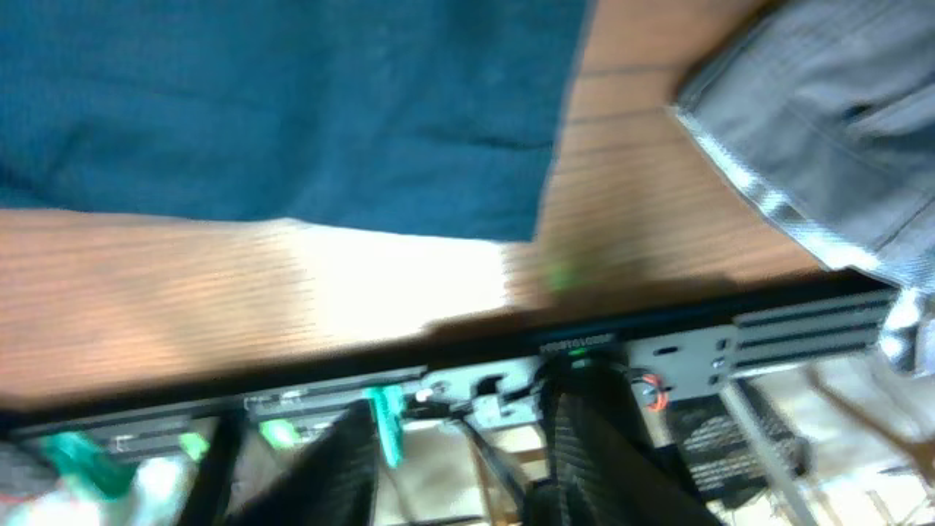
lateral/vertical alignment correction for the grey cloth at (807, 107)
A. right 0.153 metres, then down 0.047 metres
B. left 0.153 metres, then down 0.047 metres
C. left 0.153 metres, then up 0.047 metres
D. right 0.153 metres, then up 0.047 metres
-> D
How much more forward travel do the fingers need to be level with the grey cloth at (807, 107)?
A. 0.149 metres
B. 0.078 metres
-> A
